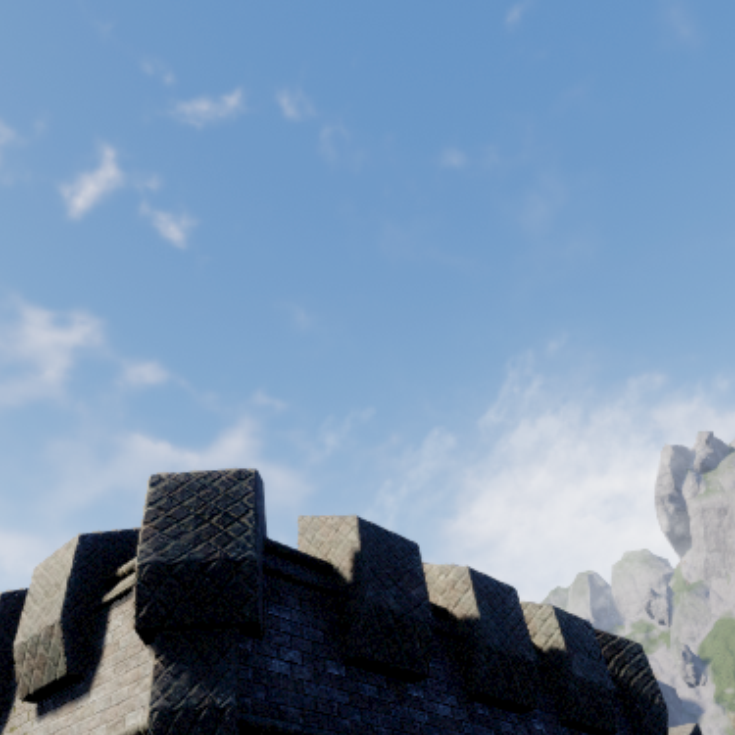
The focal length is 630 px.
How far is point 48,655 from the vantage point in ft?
25.2

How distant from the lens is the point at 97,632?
7.82 m

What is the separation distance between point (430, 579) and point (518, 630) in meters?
1.51

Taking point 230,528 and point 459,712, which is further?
point 459,712

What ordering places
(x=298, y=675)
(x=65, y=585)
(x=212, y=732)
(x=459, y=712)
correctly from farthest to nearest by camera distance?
(x=459, y=712) → (x=65, y=585) → (x=298, y=675) → (x=212, y=732)

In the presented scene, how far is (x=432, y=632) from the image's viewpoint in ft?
28.8

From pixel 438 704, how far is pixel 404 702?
2.35 feet

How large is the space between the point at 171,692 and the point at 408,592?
11.7 ft

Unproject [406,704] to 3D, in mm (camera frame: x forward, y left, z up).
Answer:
(8327, -436, -4510)

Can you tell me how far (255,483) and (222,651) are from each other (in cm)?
189

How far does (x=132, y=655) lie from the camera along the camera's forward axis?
23.0 ft

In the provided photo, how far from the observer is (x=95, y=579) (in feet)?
27.1

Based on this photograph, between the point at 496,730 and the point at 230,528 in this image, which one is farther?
the point at 496,730

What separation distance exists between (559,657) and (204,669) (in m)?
7.19

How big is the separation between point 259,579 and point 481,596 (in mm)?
4473

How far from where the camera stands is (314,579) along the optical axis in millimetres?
8157

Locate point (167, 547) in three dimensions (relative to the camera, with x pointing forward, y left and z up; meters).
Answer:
(6.92, 2.30, -2.19)

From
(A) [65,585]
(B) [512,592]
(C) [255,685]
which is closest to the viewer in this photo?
(C) [255,685]

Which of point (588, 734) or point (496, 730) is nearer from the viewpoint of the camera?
point (496, 730)

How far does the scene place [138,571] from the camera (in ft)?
22.2

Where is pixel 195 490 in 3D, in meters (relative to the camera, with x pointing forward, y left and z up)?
(7.44, 2.14, -1.65)

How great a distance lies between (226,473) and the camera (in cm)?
764

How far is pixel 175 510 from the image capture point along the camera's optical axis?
7.24 meters
